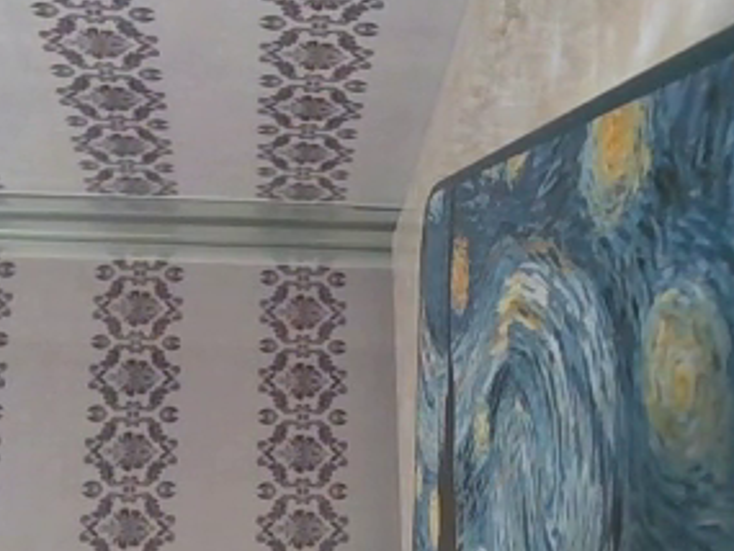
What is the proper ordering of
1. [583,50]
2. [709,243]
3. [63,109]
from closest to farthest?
[709,243] → [583,50] → [63,109]

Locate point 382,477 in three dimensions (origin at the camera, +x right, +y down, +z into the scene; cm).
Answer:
(1.2, 15.9, 78.7)

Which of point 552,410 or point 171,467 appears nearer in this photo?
point 552,410

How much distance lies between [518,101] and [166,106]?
0.35 metres

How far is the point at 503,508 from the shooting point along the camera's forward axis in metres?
0.13

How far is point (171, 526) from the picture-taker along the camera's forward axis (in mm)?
760

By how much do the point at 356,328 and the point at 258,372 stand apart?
0.289ft

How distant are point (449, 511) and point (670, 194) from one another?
7.7 centimetres

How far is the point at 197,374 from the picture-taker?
810 mm

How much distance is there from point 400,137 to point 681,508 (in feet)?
2.23

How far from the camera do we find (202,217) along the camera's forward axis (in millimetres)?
836

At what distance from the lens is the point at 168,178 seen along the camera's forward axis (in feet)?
2.63

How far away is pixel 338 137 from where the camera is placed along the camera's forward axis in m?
0.75

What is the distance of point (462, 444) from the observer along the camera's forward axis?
145 mm

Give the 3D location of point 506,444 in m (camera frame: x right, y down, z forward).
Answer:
(0.018, 0.021, 0.127)

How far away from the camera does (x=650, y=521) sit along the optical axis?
86 millimetres

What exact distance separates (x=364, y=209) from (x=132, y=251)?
193 mm

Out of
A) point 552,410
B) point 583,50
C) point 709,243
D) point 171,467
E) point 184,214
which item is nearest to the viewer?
point 709,243

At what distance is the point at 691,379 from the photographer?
0.262 feet

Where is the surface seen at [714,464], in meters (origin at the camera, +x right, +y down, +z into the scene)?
(0.026, 0.014, 0.075)

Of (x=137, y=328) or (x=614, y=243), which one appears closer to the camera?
(x=614, y=243)

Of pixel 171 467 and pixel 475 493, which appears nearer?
pixel 475 493

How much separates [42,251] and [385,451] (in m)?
0.32
